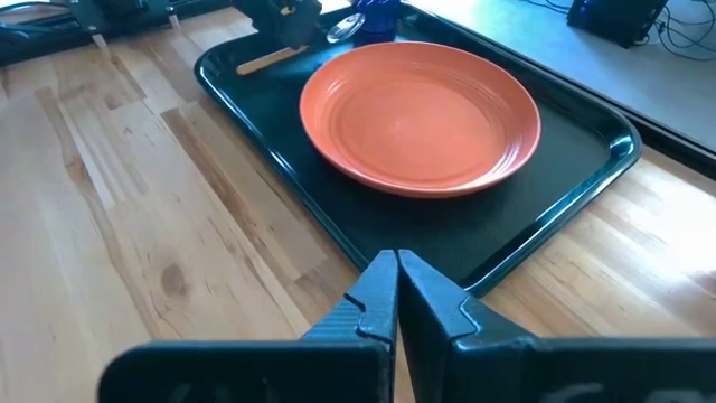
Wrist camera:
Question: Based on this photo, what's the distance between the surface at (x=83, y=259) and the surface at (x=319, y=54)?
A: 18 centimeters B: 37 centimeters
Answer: B

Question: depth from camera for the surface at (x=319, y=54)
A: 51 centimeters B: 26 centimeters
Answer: A

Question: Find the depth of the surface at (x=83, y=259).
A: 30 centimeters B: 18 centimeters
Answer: A

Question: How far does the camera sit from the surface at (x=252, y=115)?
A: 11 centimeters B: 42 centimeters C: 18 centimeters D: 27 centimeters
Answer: B

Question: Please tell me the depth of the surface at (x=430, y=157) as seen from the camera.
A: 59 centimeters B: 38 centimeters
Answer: B

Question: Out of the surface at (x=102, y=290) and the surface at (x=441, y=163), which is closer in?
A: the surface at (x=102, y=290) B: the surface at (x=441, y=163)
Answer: A

